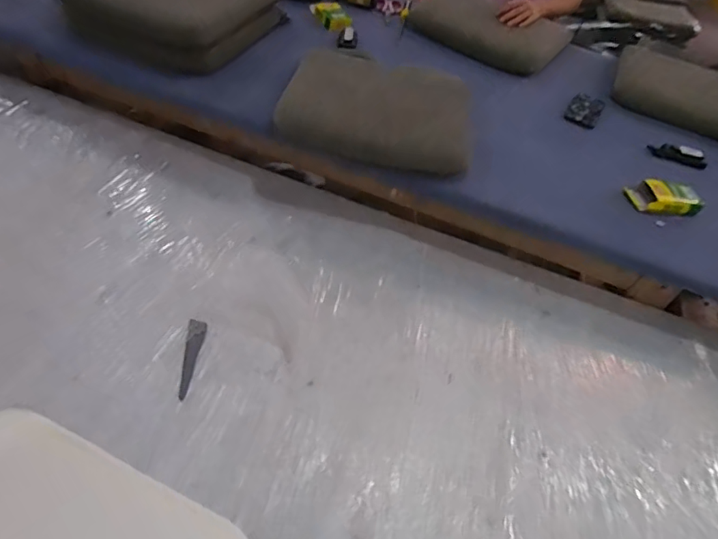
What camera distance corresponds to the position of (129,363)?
868 millimetres

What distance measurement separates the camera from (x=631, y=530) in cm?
83.8

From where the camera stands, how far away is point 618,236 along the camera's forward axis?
3.668 ft

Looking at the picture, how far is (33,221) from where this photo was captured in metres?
1.016

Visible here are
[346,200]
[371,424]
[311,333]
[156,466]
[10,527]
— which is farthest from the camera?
[346,200]

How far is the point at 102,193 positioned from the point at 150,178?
0.112 metres

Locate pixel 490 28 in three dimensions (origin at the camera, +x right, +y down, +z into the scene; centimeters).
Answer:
(40.7, -74.9, 160.5)

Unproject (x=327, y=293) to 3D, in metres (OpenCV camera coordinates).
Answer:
(-0.065, 0.048, 1.033)

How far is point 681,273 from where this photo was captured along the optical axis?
109.0 centimetres

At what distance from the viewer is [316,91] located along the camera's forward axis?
1233mm

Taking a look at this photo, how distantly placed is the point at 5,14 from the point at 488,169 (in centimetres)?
127.8

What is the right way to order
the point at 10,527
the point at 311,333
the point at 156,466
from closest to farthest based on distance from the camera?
the point at 10,527 → the point at 156,466 → the point at 311,333

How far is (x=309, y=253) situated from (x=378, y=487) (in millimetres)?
480

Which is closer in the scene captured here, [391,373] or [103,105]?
[391,373]

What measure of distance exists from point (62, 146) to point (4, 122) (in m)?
0.206

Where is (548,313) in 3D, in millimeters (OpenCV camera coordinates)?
(397, 93, 1113)

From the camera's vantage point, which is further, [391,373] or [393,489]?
[391,373]

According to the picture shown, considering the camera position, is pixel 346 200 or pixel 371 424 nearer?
pixel 371 424

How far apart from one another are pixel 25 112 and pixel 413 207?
3.276ft

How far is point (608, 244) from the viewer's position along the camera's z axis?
3.663ft

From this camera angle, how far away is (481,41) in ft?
5.078

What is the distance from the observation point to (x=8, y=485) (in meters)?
0.656

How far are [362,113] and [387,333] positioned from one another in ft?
1.779
